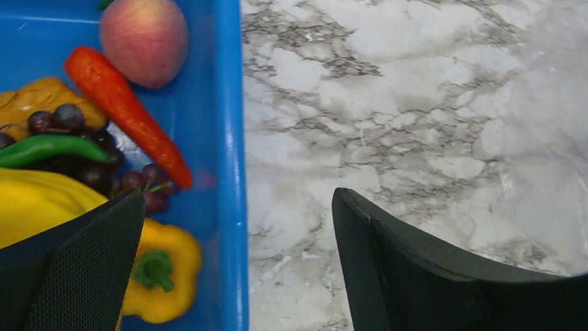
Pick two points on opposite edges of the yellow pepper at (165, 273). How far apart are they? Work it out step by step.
Real size ≈ 6.4 cm
Opposite edges: (153, 322), (178, 227)
Size in pixels = √((178 − 153)² + (322 − 227)²) = 98 px
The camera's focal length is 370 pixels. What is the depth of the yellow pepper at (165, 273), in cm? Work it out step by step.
Depth = focal length × real size ÷ size in pixels = 370 × 6.4 ÷ 98 = 24.2 cm
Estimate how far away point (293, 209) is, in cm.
36.7
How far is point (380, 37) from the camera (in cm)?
41.4
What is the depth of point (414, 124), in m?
0.413
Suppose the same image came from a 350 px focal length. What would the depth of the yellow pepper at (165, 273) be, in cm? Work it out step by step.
Depth = focal length × real size ÷ size in pixels = 350 × 6.4 ÷ 98 = 22.9 cm
